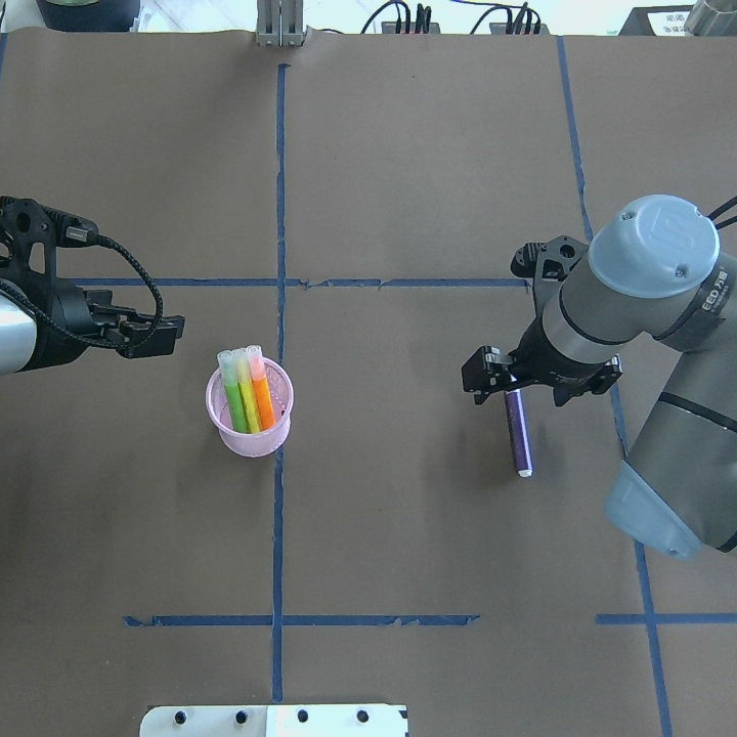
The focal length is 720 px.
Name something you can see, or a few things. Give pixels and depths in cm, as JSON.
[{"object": "aluminium frame post", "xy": [278, 23], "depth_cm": 99.4}, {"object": "white mounting plate", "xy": [160, 720], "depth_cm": 71.0}, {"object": "dark blue pot with lid", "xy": [59, 14], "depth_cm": 111.1}, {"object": "small metal cup", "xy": [705, 17], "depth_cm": 107.6}]
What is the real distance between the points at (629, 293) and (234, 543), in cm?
47.5
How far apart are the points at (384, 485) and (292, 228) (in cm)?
35.0
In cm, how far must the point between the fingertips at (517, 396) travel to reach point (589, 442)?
10.8
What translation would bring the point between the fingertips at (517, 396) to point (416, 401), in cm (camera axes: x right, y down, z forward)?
-10.6, 0.8, 4.4
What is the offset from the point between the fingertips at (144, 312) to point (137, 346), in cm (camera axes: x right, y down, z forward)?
1.7, 3.7, -11.0
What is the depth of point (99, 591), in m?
0.765
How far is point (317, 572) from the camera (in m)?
0.774
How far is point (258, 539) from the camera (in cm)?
78.7
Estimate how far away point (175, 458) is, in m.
0.818
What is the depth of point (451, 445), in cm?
82.4
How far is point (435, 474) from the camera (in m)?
0.815
